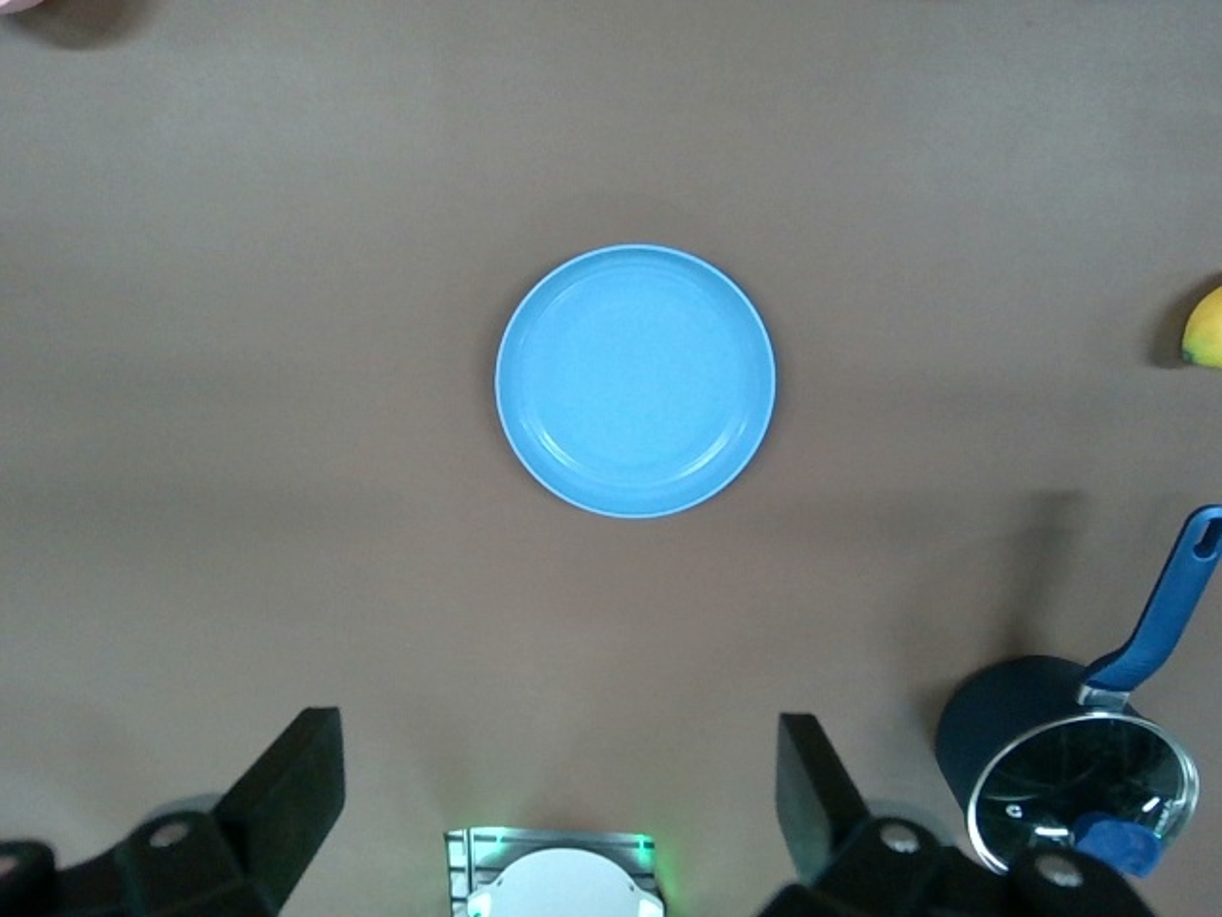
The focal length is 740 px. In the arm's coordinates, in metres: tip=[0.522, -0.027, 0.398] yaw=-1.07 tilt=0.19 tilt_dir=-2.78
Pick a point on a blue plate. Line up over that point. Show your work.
Blue plate: at (634, 363)
Spot straight below the gripper: (608, 381)
Offset right in the picture ≈ 0.019 m
Offset up in the picture ≈ 0.012 m
Picture right, in the arm's axes = (cos(yaw), sin(yaw)) = (cos(-1.07), sin(-1.07)) = (0.480, -0.877)
Picture up, in the arm's axes = (-sin(yaw), cos(yaw)) = (0.877, 0.480)
Move = offset right × picture right + offset up × picture up = 0.019 × (0.480, -0.877) + 0.012 × (0.877, 0.480) = (0.020, -0.011) m
Goal = tip + move = (0.522, -0.027) + (0.020, -0.011) = (0.542, -0.038) m
Distance to move = √(0.020² + (-0.011)²) = 0.023 m
Lined up already (within 0.02 m)? 0.023 ≥ 0.02, so no
